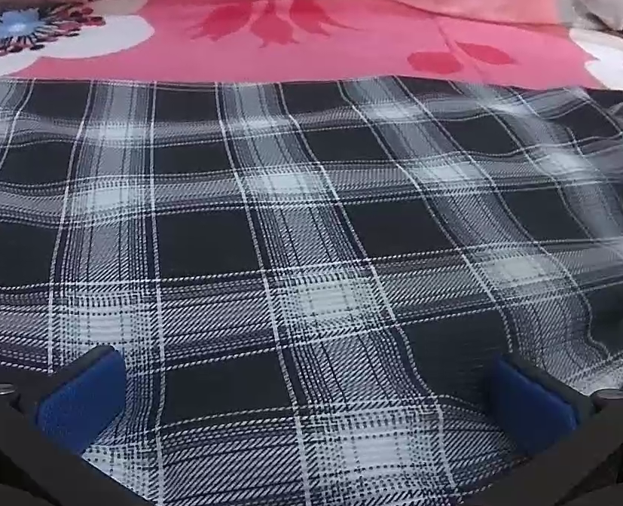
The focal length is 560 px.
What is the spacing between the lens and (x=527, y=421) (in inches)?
4.61

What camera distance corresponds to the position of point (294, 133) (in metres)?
0.245

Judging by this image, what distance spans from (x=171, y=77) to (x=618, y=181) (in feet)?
0.863

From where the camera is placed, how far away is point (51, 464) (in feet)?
0.229

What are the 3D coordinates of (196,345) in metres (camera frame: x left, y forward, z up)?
(0.029, 0.142, -0.024)

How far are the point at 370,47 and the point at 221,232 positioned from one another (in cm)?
27.9

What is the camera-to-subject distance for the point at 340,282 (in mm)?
169

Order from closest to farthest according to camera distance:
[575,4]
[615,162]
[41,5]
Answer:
[615,162], [41,5], [575,4]

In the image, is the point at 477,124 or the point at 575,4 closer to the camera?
the point at 477,124

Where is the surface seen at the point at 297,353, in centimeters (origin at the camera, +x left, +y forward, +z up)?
(0.3, 14.5, -2.6)

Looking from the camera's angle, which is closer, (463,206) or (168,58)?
(463,206)

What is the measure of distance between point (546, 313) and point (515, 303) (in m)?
0.011

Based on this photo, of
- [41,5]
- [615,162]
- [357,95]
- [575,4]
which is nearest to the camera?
[615,162]

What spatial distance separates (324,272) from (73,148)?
0.420ft

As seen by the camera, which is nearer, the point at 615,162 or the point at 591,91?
the point at 615,162

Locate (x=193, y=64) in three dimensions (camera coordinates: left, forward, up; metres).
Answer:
(0.078, 0.356, 0.125)

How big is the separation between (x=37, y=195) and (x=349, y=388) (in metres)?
0.135

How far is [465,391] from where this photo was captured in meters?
0.140

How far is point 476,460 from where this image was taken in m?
0.123

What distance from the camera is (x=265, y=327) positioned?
15.1 cm

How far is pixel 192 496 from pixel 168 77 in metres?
0.284

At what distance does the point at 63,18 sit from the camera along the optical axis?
1.355ft

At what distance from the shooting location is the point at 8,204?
183mm
